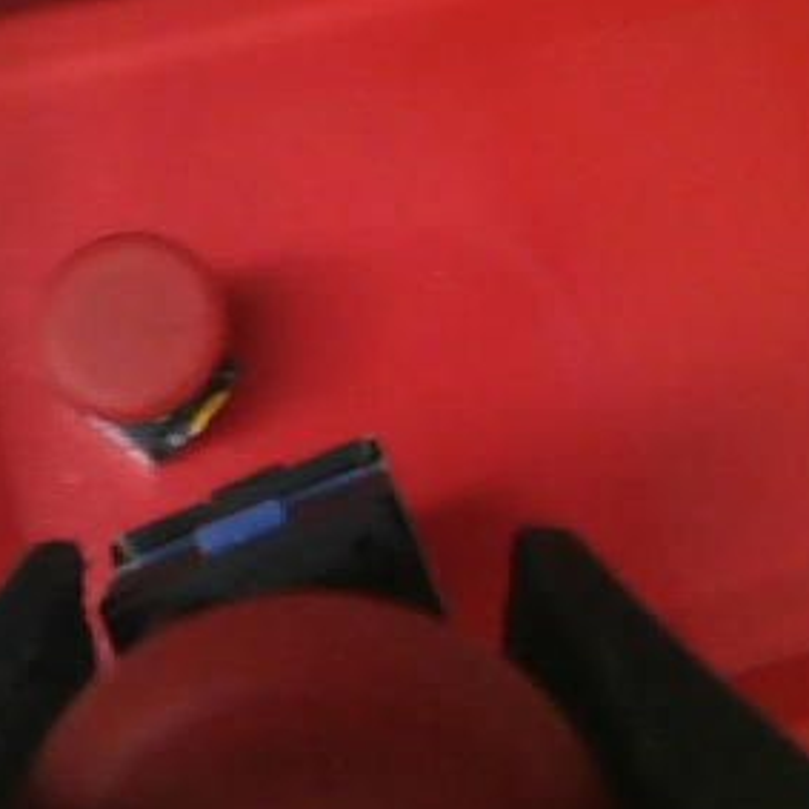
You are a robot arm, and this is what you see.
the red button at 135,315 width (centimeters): 3.7
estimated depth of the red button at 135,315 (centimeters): 28.1
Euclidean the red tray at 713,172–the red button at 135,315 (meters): 0.181
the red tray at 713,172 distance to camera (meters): 0.383
